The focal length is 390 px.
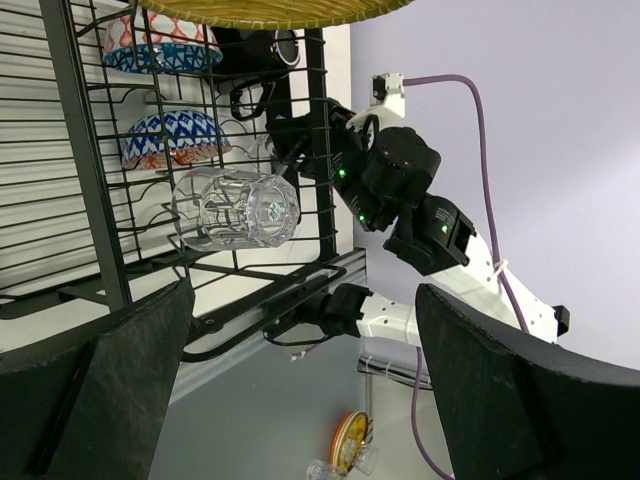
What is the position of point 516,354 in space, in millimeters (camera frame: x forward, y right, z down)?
(78, 40, 23)

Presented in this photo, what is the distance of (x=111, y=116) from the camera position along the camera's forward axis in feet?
1.364

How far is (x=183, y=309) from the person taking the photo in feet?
0.458

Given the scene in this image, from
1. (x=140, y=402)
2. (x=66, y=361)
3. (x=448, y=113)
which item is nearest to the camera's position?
(x=66, y=361)

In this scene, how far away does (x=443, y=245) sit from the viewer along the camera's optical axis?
1.356ft

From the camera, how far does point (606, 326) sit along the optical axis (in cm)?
74.1

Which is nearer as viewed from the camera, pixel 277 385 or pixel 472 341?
pixel 472 341

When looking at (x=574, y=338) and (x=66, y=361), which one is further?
(x=574, y=338)

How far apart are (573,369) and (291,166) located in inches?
18.08

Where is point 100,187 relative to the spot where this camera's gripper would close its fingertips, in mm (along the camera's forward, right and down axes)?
(39, -100, -44)

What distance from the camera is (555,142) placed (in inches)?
28.61

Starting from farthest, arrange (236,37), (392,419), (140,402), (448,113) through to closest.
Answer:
(392,419) → (448,113) → (236,37) → (140,402)

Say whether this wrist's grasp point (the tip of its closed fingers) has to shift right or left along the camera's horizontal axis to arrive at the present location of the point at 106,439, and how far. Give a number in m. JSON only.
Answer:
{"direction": "left", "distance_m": 0.044}

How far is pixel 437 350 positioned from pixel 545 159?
0.759m

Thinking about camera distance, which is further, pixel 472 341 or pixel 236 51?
pixel 236 51

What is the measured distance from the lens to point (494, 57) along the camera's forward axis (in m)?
0.753

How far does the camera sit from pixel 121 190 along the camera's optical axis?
1.437ft

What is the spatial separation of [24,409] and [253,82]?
481 millimetres

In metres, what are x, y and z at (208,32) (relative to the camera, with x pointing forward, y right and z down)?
(0.382, -0.108, -0.207)

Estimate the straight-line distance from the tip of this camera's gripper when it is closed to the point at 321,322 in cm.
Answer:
54.9

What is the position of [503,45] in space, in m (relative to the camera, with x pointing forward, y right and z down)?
(0.741, 0.354, -0.377)

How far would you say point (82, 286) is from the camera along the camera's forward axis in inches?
14.94

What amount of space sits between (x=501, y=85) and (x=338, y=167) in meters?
0.499

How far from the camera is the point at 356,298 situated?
0.669 metres

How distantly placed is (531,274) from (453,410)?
0.792 meters

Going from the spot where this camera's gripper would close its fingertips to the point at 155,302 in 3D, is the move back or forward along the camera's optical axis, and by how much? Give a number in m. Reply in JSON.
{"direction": "back", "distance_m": 0.032}

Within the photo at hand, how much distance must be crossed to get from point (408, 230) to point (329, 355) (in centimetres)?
53.2
